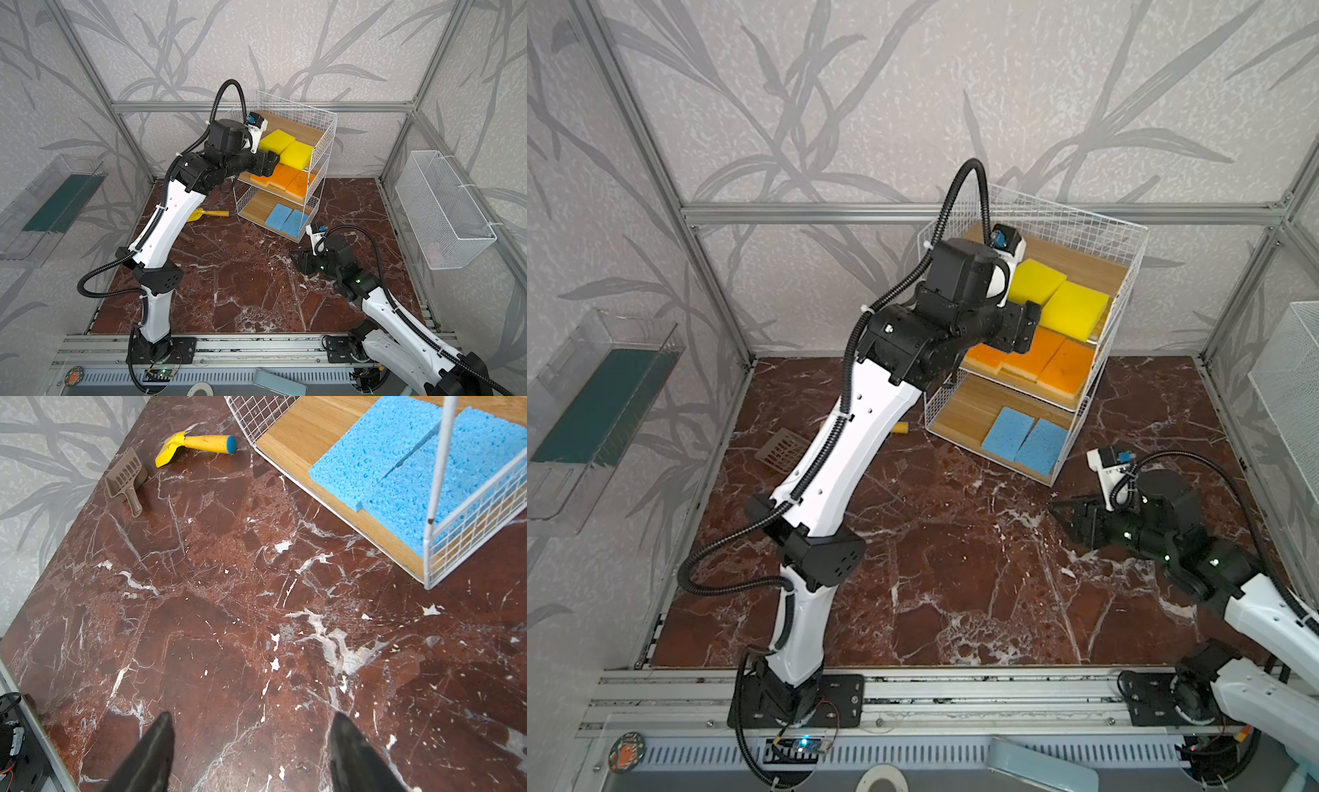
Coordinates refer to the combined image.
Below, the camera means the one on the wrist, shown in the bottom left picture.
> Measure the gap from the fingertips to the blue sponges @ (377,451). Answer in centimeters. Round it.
It measures 28 cm.
